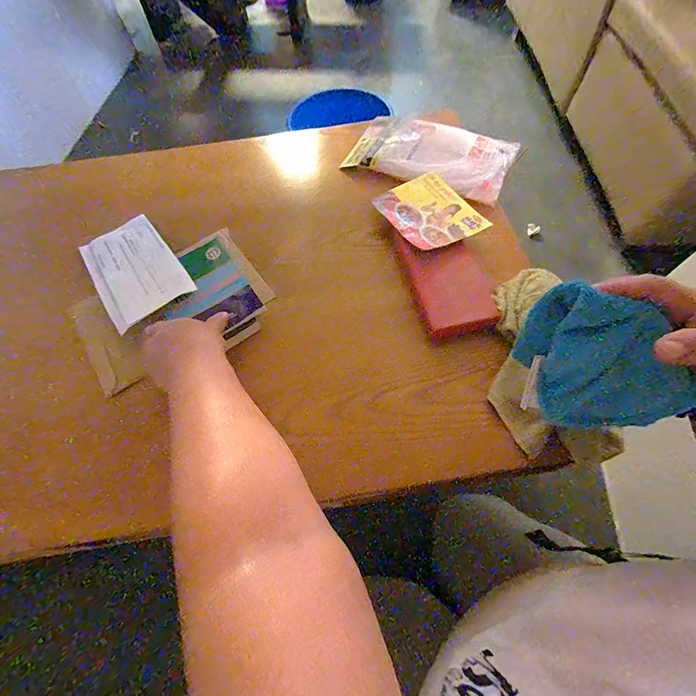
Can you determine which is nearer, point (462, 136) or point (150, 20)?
point (462, 136)

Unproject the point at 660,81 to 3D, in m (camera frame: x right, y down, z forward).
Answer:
(0.634, -0.539, 0.706)

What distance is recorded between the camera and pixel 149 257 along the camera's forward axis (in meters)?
0.462

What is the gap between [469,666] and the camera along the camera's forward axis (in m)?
0.224

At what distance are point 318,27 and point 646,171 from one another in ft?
4.741

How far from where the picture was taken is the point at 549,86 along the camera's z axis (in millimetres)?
1103

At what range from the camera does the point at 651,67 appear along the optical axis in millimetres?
727

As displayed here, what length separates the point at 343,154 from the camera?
572 mm

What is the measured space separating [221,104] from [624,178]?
159.8 centimetres

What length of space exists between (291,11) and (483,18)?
2.624 feet

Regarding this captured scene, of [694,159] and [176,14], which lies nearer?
[694,159]

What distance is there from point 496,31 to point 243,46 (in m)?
1.053

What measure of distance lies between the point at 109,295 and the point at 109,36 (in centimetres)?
153.5

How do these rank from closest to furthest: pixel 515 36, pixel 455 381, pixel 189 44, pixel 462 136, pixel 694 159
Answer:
pixel 455 381
pixel 462 136
pixel 694 159
pixel 515 36
pixel 189 44

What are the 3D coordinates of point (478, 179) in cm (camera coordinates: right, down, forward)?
(18.4, -23.8, 49.2)

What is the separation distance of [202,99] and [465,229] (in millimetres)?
1666

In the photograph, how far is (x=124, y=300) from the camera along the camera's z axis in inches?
16.56

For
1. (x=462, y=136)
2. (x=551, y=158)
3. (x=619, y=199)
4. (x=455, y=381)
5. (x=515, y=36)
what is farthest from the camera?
(x=515, y=36)

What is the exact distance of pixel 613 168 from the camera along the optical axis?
0.851 meters

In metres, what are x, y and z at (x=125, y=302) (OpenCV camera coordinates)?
(-0.266, -0.054, 0.418)

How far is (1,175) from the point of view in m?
0.565

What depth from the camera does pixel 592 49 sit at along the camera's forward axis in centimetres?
89.4

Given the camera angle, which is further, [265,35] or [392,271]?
[265,35]
